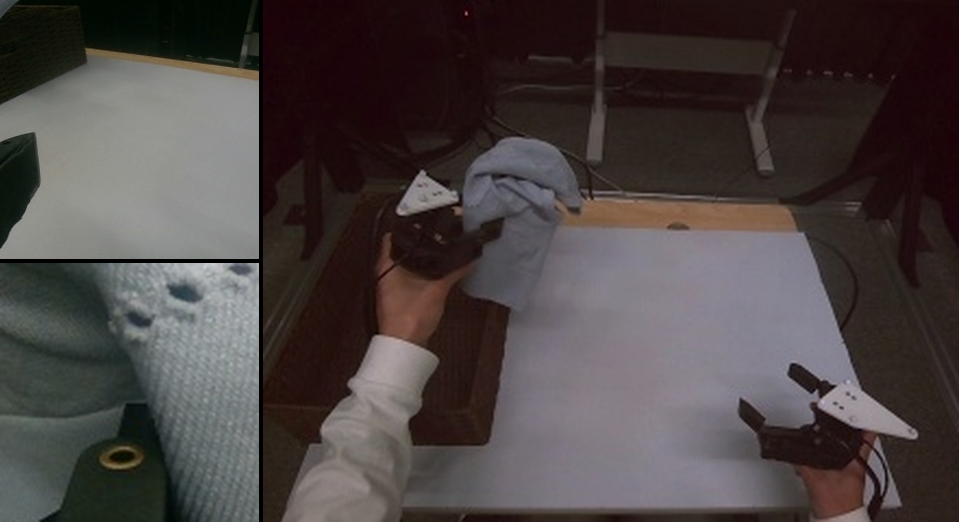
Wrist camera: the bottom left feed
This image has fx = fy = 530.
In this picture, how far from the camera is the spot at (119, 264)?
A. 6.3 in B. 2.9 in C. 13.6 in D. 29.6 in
B

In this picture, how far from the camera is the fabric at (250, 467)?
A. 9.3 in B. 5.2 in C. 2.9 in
C

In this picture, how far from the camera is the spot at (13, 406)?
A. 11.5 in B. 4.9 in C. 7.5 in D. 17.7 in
B

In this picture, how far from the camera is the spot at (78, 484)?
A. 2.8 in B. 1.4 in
A

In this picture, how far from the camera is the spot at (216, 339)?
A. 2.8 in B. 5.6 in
A

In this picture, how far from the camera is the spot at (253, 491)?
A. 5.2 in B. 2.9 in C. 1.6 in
B

